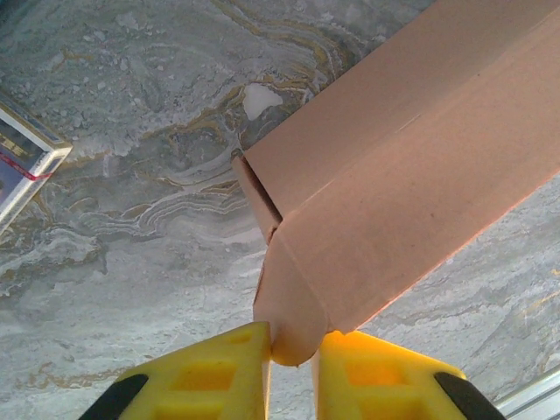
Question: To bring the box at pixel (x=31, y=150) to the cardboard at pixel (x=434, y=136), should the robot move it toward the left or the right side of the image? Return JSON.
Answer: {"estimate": "right"}

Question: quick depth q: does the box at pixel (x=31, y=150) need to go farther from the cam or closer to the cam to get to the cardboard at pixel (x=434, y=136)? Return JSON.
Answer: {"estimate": "closer"}

